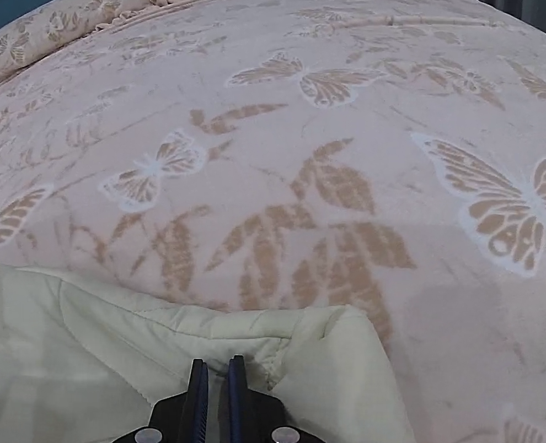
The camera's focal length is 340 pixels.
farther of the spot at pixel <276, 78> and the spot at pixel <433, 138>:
the spot at pixel <276, 78>
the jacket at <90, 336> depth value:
12 cm
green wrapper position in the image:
not found
